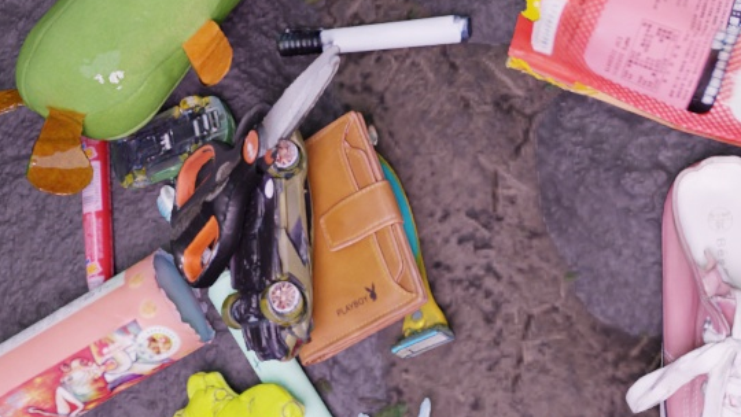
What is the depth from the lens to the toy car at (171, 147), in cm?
84.2
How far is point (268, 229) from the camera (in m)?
0.742
